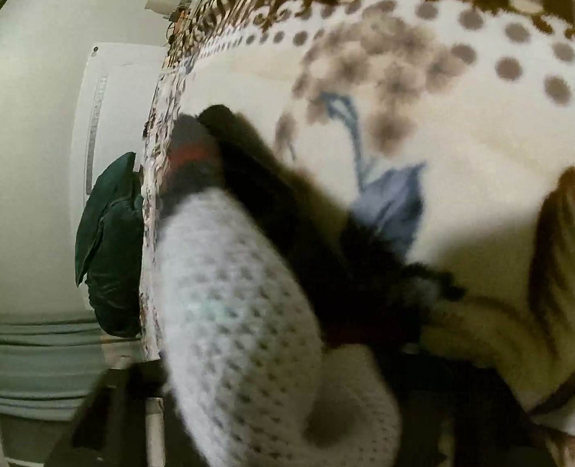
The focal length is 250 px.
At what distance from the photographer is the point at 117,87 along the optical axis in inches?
35.06

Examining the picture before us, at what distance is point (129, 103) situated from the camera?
0.965m

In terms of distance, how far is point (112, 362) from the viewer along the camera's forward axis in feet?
4.155

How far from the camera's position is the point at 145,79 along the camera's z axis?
949 mm
